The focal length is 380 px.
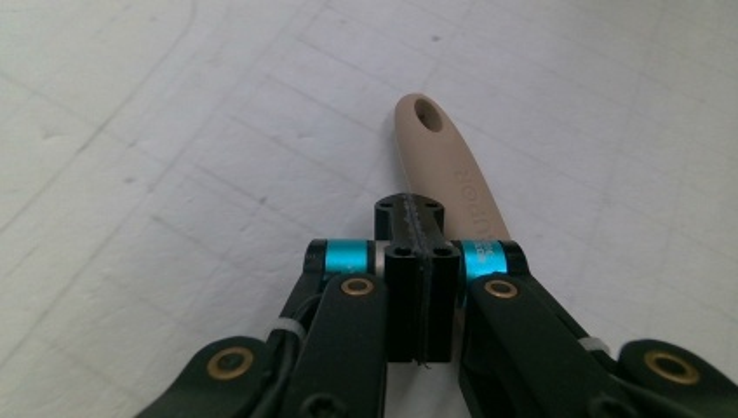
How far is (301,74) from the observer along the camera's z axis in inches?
5.13

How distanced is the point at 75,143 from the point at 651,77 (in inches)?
8.02

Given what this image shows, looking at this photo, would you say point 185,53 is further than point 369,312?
Yes

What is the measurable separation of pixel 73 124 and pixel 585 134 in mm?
169

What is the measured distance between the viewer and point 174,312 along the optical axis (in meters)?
0.100

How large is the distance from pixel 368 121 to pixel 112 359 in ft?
0.324

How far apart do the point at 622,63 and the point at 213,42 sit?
6.05 inches

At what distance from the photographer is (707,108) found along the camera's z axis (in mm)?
142

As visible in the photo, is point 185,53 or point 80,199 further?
point 185,53

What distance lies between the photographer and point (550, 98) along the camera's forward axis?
136mm

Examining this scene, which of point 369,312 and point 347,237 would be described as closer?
point 369,312

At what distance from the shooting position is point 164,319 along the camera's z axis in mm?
100

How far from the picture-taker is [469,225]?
91 mm

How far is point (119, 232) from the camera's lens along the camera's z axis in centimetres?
10.6

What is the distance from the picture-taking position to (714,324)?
11.3 centimetres

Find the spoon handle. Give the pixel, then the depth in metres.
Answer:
(448, 175), 0.096 metres

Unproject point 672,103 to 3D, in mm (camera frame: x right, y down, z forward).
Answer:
(115, -40, 141)

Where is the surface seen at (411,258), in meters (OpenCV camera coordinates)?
(0.008, 0.009, 0.071)
